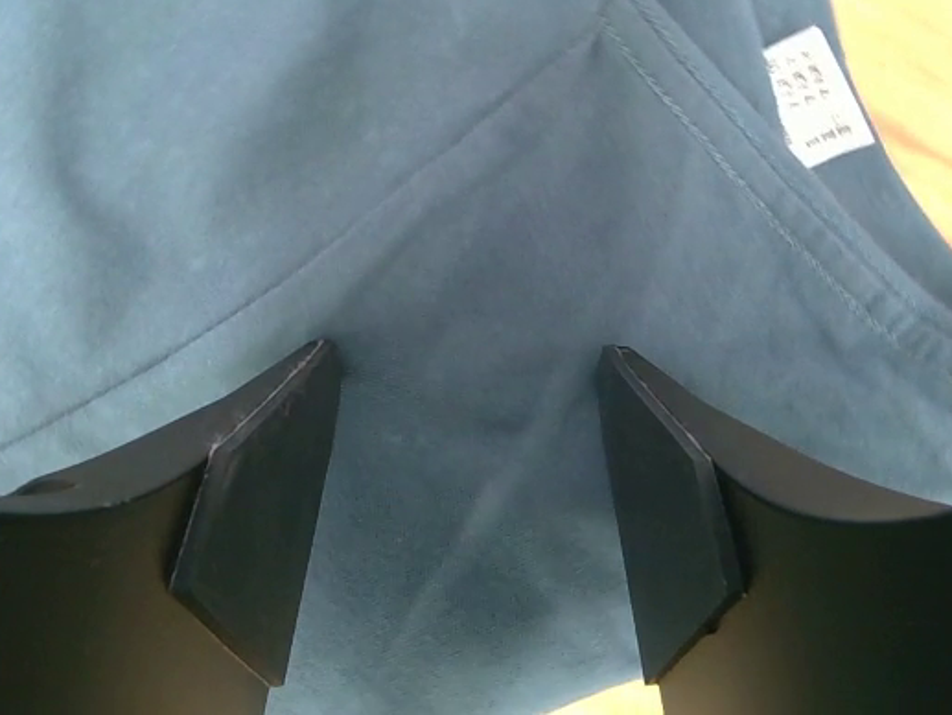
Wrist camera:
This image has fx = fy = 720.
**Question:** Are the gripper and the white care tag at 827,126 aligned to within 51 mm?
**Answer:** no

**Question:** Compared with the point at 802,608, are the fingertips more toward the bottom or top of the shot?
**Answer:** top

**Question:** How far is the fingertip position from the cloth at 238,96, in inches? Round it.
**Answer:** 3 in

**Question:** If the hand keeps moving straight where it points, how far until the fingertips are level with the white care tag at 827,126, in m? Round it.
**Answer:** 0.04 m

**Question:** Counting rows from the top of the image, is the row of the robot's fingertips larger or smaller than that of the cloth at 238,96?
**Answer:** larger

